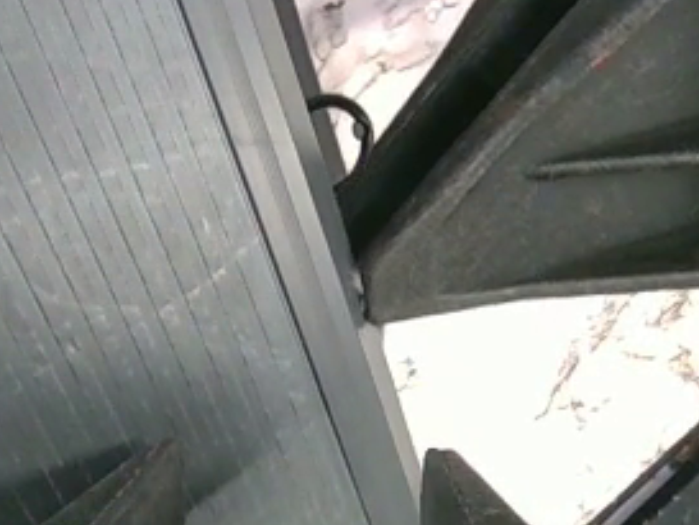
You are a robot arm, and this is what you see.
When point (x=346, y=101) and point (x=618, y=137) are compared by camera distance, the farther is point (x=346, y=101).
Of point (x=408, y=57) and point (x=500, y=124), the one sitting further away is point (x=408, y=57).
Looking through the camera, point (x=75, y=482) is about 14 cm away.
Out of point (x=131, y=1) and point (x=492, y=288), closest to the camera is point (x=131, y=1).
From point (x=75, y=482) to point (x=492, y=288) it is 8 cm.
